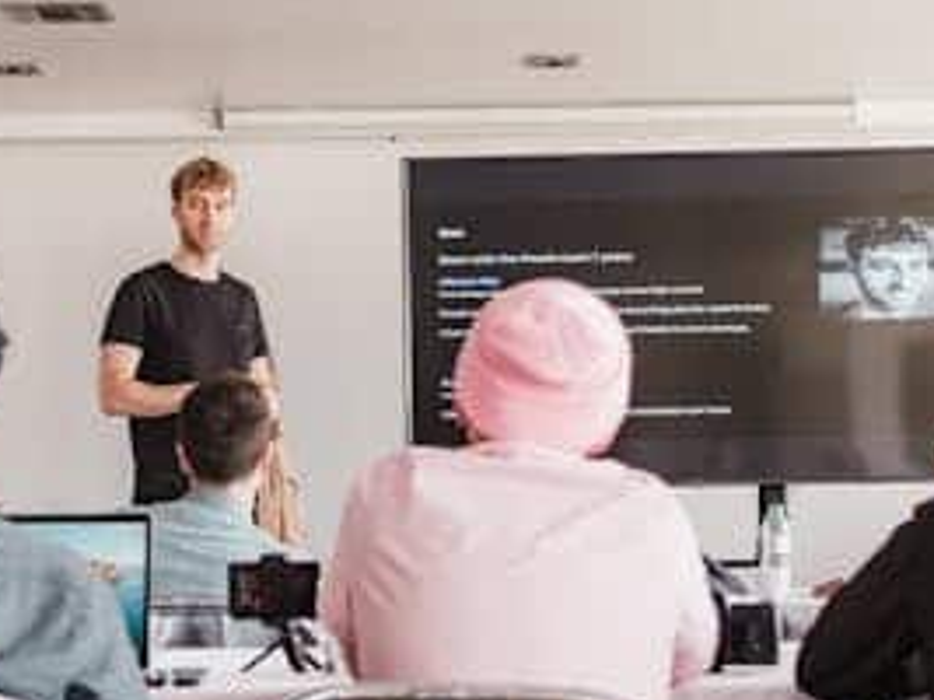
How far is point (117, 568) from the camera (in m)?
3.338
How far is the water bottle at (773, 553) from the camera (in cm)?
485.9
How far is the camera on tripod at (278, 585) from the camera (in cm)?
303.7
